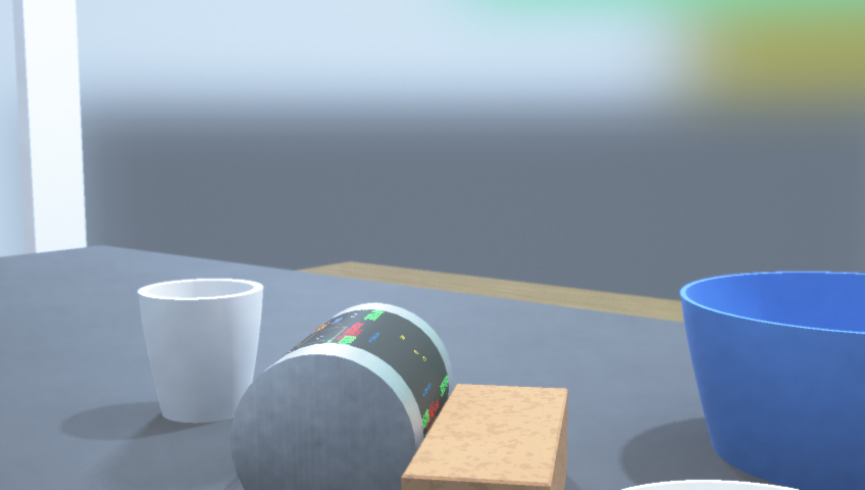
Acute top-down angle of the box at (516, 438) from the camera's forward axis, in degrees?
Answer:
10
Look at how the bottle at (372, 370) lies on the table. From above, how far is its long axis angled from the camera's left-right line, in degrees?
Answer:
81
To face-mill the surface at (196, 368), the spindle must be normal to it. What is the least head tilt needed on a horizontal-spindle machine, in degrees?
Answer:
9
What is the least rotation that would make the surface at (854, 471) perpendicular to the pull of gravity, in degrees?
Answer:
75
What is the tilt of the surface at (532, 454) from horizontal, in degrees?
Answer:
0
